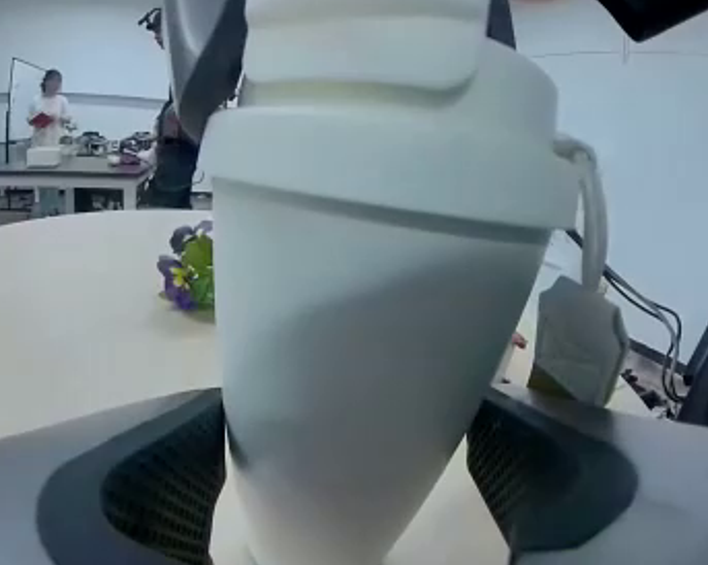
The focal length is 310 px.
The photo places the point at (98,48) at a depth of 2.8 m.
In the comparison between the point at (182,180) and the point at (93,291), the closer to the camera is the point at (93,291).
The point at (143,320) has a depth from the camera of 0.3 m.
